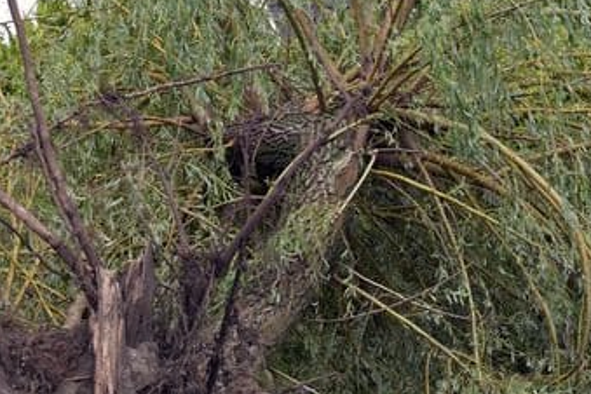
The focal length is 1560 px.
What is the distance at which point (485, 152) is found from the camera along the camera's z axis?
32.2 ft

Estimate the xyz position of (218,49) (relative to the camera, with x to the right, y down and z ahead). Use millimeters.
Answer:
(-488, -934, 9943)

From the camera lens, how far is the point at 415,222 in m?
10.5

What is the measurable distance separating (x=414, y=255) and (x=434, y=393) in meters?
0.98

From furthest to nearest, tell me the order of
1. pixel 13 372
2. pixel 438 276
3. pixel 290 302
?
1. pixel 438 276
2. pixel 290 302
3. pixel 13 372

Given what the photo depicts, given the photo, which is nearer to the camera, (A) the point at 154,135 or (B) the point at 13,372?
(B) the point at 13,372

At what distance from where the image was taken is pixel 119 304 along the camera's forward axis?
23.9ft

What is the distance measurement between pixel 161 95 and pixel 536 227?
2.52 metres

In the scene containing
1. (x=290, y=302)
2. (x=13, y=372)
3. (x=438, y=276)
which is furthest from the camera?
(x=438, y=276)

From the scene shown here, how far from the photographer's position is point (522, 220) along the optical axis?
9750mm

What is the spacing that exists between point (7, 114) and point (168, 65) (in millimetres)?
1112

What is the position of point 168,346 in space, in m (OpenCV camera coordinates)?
(-0.61, 0.72, 7.47)

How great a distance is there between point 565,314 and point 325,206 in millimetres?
1953

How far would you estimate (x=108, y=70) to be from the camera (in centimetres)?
1025

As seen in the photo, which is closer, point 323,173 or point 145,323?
point 145,323

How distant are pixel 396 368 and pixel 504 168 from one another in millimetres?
1501

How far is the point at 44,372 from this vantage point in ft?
23.6

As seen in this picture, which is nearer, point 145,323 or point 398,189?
point 145,323

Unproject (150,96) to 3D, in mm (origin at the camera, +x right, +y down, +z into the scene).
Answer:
(-933, -647, 10064)

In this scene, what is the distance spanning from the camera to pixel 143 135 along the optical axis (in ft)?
26.2

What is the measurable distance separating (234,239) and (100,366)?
88 centimetres

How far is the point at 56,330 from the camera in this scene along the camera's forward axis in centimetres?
751

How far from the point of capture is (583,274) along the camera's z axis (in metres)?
9.87
